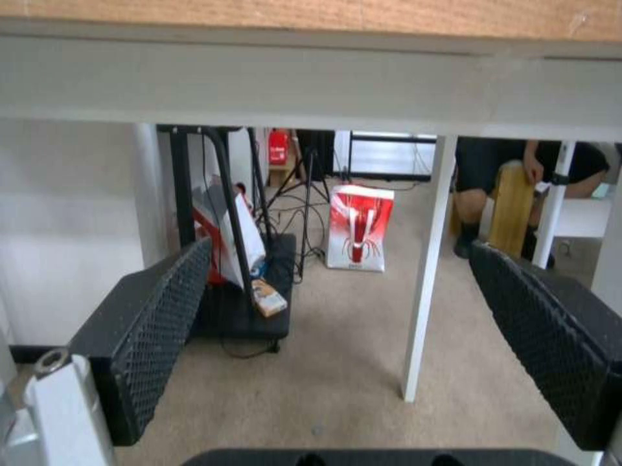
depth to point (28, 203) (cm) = 86.0
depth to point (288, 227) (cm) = 192.5
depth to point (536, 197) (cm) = 168.7
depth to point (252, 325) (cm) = 108.5
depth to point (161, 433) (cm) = 83.6
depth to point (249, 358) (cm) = 106.9
